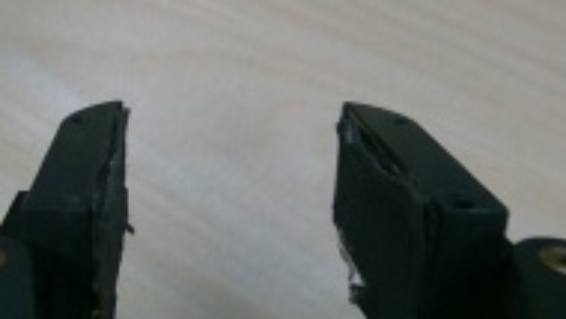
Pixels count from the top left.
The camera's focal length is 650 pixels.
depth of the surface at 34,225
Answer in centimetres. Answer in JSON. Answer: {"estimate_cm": 6.9}
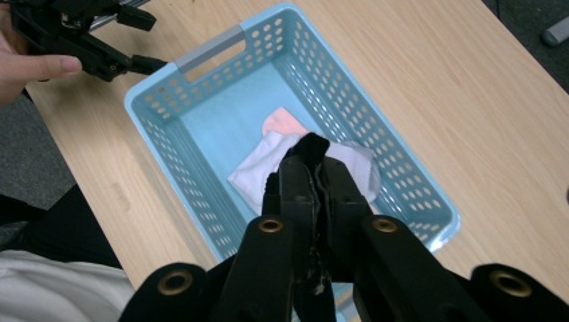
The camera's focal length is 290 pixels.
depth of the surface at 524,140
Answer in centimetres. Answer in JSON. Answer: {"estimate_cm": 37.9}
